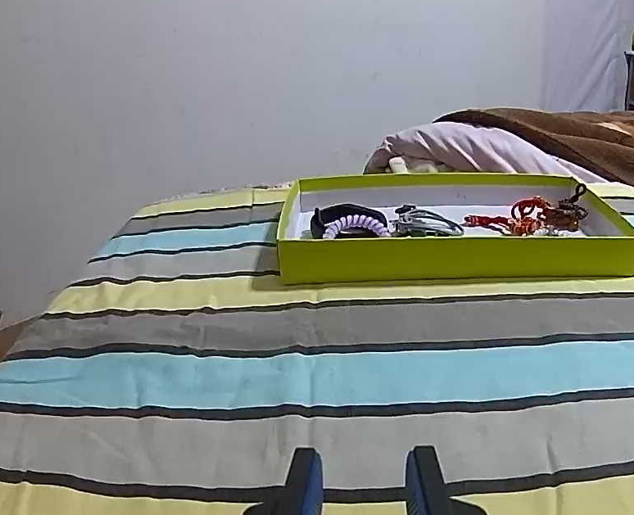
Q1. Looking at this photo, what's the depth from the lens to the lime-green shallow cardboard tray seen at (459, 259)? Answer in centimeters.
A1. about 34.2 centimeters

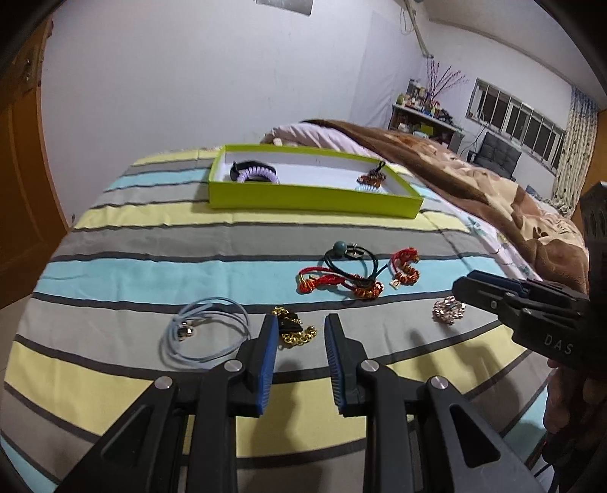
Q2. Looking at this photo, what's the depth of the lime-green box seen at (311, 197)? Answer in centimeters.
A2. about 25.5 centimeters

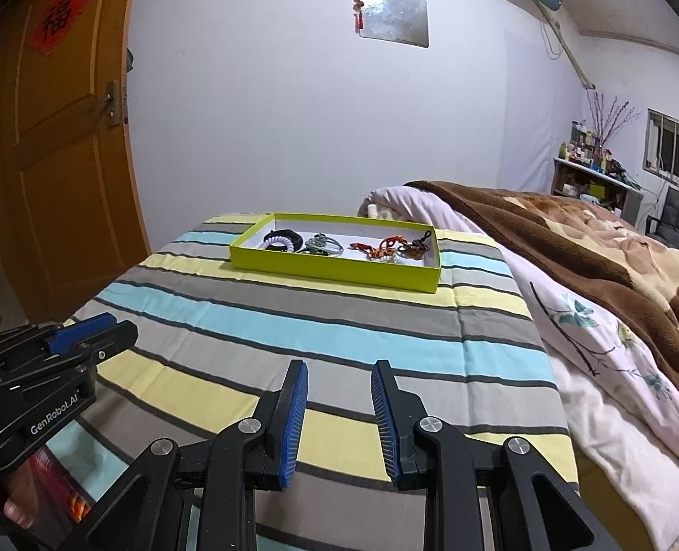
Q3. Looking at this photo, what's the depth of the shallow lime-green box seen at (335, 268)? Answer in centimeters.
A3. about 35.6 centimeters

